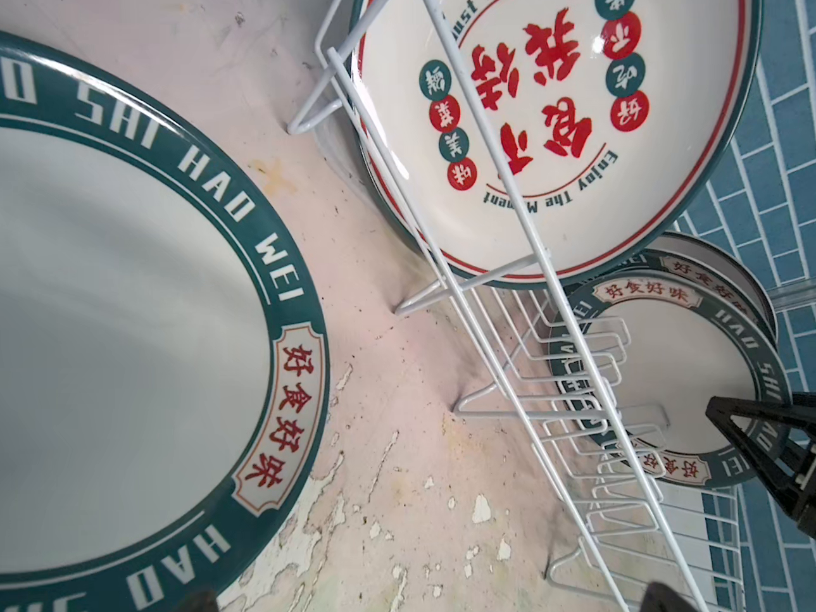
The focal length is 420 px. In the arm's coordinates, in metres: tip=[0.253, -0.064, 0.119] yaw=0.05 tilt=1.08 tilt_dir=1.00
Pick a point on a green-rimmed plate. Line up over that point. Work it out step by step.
Green-rimmed plate: pixel (82, 350)
Spot straight below the gripper: (233, 574)
Gap right in the picture ≈ -0.055 m
Gap up in the picture ≈ 0.070 m
Picture right, in the arm's axes = (cos(yaw), sin(yaw)) = (cos(0.05), sin(0.05)) = (0.999, 0.050)
Picture up, in the arm's axes = (-sin(yaw), cos(yaw)) = (-0.050, 0.999)
Move = gap right × picture right + gap up × picture up = -0.055 × (0.999, 0.050) + 0.070 × (-0.050, 0.999) = (-0.058, 0.067) m
Target = tip + move = (0.253, -0.064) + (-0.058, 0.067) = (0.195, 0.003) m
Distance to move = √((-0.058)² + 0.067²) = 0.089 m
Lined up already (within 0.02 m)? 0.089 ≥ 0.02, so no
